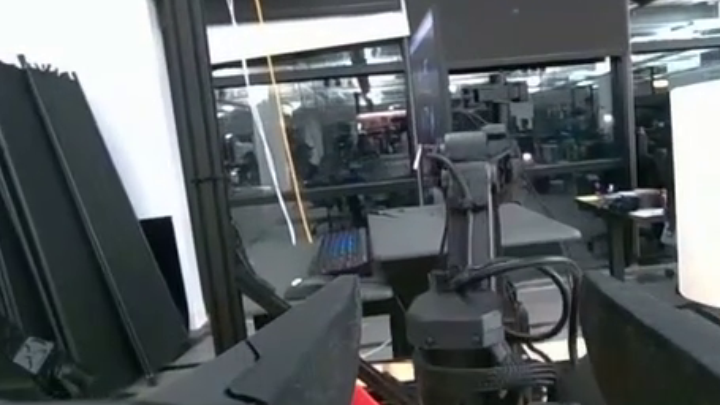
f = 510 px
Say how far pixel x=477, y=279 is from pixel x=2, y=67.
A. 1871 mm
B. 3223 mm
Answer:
B. 3223 mm
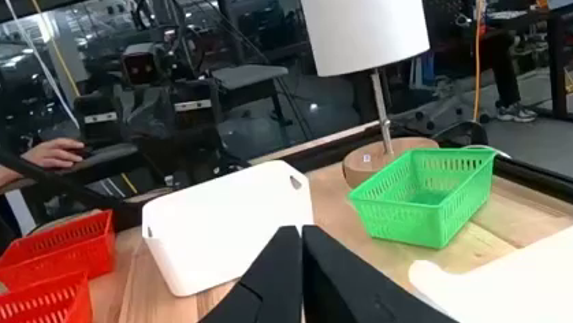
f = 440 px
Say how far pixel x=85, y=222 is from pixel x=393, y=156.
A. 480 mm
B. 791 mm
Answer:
A. 480 mm
